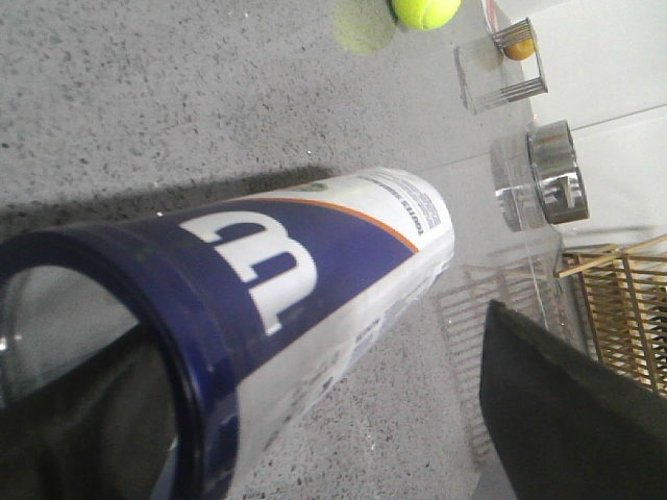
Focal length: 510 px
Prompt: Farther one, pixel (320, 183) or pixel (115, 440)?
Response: Pixel (320, 183) is further away.

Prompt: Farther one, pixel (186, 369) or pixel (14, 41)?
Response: Pixel (14, 41) is further away.

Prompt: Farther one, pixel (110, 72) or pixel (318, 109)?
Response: Pixel (318, 109) is further away.

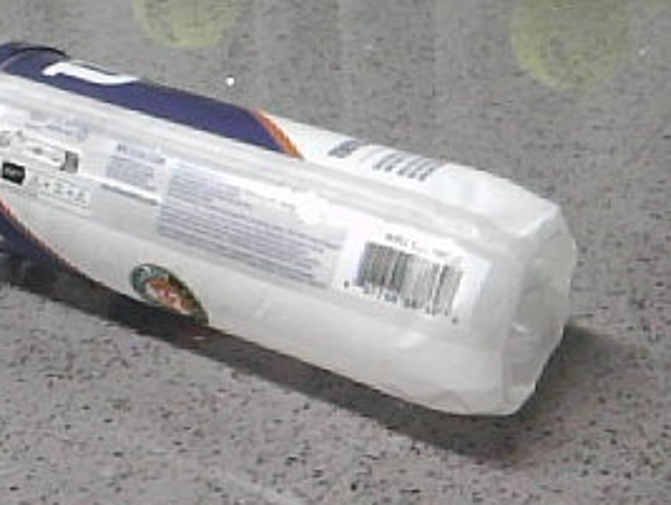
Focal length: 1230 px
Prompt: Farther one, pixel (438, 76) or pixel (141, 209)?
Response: Pixel (438, 76) is further away.

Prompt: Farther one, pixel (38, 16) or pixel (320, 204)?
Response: Pixel (38, 16) is further away.

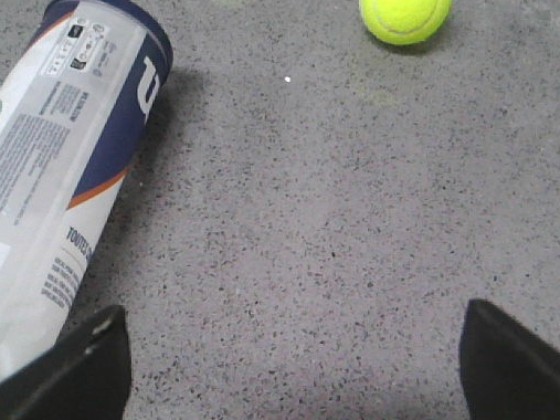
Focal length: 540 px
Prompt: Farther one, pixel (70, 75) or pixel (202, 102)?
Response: Pixel (202, 102) is further away.

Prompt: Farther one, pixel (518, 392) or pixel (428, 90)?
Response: Pixel (428, 90) is further away.

